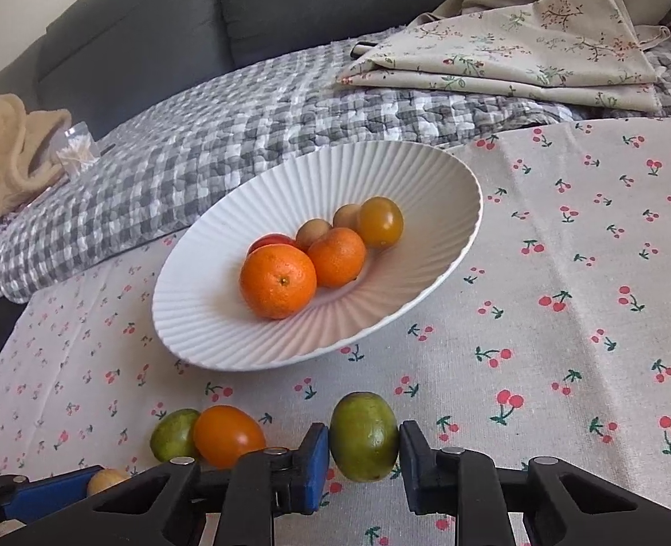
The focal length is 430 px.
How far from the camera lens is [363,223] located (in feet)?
0.836

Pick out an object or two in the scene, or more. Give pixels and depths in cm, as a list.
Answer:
- plate (228, 328): 24.0 cm
- green fruit (363, 436): 12.3 cm

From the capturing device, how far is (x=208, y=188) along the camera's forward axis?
1.310 feet

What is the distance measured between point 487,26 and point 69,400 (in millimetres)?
587

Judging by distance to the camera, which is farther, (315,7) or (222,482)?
(315,7)

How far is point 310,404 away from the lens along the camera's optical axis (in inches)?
8.30

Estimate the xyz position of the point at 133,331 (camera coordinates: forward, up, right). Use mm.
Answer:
(321, -43, -167)

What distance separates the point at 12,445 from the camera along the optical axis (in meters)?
0.275

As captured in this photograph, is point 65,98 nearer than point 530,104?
No

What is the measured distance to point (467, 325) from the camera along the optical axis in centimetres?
21.3

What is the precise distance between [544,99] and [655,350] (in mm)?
249

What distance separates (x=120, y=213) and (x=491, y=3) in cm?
56.3

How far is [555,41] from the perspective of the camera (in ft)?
1.217

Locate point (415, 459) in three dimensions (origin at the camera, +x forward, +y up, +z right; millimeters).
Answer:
(100, -47, 20)

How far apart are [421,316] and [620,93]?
10.85 inches

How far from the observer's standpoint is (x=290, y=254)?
9.17 inches

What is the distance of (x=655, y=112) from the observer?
0.913ft

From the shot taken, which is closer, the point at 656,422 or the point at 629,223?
the point at 656,422
